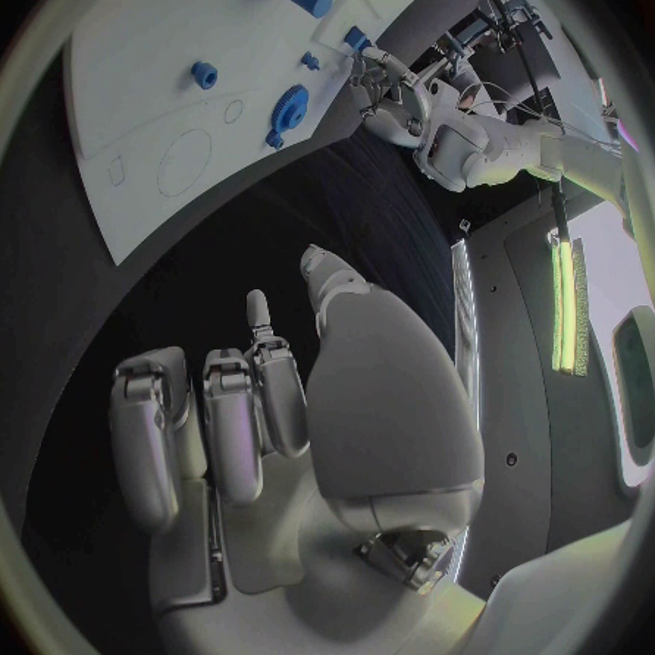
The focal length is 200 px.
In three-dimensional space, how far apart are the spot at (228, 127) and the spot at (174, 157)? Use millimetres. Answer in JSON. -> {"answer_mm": 65}
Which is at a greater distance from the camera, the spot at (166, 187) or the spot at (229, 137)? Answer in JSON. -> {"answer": "spot at (229, 137)"}
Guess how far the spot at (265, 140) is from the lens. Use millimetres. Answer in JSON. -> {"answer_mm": 225}
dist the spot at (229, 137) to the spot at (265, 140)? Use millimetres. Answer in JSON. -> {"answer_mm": 78}
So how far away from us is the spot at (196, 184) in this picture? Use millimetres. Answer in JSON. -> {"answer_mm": 174}
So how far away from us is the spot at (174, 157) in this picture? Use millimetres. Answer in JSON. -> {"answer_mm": 118}
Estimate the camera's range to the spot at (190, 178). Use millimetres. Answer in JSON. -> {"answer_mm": 158}
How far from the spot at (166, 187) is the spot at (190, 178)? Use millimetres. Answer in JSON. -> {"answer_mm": 32}
